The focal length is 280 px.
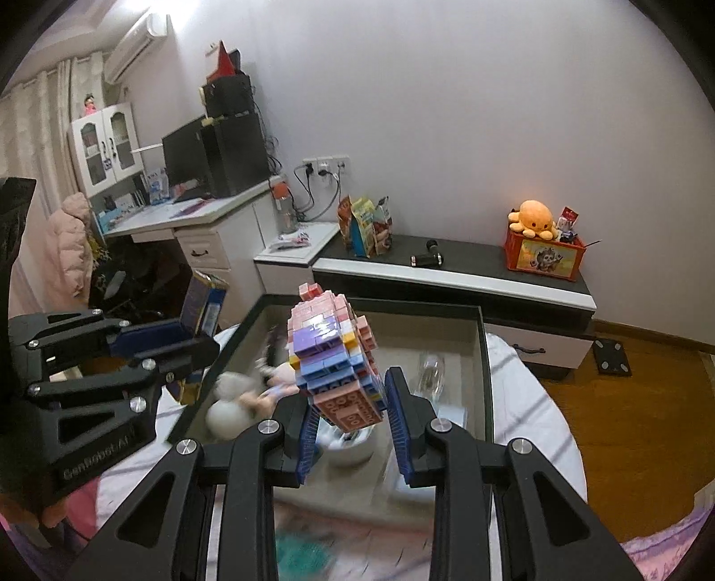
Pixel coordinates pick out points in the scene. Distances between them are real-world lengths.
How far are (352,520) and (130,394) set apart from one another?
0.156 metres

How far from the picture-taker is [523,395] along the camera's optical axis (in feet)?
0.809

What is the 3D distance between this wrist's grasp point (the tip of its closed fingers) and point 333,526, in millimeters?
156

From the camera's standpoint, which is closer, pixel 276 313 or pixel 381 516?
pixel 381 516

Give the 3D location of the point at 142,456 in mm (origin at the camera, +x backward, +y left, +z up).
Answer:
(-221, 251, -179)

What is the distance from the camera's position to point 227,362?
0.935ft

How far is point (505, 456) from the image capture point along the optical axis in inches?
2.48

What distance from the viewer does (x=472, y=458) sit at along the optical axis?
0.197ft

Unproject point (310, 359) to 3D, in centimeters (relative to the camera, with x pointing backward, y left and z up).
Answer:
(-8.9, 1.4, -1.7)

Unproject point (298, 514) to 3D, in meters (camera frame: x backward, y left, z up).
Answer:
(-0.186, 0.046, -0.180)

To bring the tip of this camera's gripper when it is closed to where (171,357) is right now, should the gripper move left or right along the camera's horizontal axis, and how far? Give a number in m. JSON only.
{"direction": "left", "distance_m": 0.090}

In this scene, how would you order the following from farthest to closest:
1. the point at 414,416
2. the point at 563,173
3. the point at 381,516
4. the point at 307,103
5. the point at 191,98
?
the point at 191,98 > the point at 307,103 > the point at 563,173 > the point at 381,516 > the point at 414,416

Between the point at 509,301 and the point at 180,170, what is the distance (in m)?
1.823

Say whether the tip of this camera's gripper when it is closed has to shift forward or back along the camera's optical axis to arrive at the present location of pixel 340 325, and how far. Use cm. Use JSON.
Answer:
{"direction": "back", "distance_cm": 3.5}

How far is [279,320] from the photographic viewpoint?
14.41 inches

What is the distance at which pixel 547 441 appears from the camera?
0.198 metres

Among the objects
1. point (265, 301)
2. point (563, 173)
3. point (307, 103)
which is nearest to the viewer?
point (265, 301)

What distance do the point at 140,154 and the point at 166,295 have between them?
1.256 m

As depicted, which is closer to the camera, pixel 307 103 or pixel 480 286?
pixel 480 286

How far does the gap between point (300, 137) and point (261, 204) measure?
378mm

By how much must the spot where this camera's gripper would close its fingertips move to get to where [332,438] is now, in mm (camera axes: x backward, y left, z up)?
(-71, 17, -68)

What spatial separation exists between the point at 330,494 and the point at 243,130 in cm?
132.7

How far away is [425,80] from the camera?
78.7 cm

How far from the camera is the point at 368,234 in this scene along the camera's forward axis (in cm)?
108.7

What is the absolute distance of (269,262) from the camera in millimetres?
1166

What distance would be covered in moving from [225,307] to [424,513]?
130.1cm

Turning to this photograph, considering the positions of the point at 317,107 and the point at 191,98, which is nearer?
the point at 317,107
